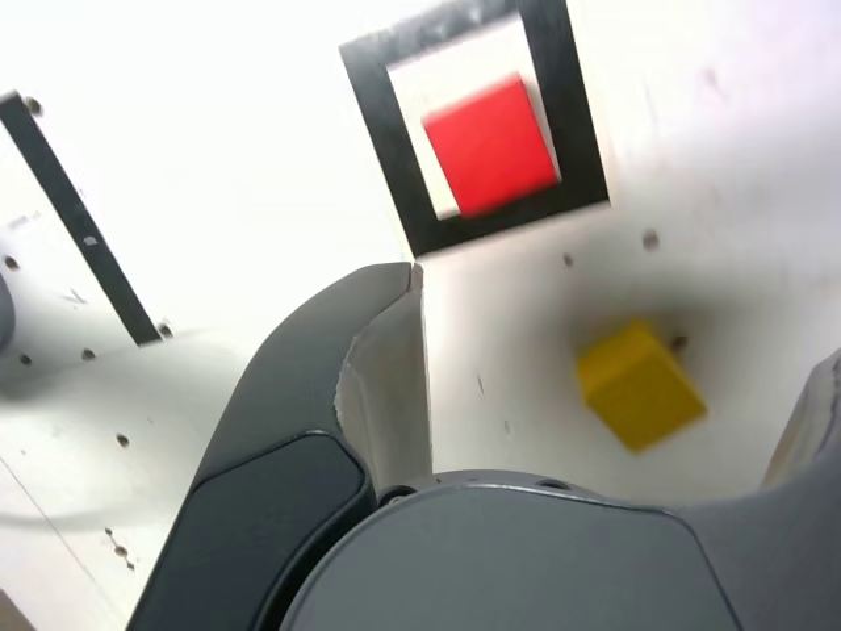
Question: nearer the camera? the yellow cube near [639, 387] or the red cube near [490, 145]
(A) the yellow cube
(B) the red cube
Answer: (B) the red cube

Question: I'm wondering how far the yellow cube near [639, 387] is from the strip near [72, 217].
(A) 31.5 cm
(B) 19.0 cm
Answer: (A) 31.5 cm

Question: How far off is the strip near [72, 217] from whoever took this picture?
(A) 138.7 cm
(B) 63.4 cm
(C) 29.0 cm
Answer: (C) 29.0 cm

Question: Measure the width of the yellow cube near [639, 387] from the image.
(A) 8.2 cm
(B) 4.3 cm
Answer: (B) 4.3 cm

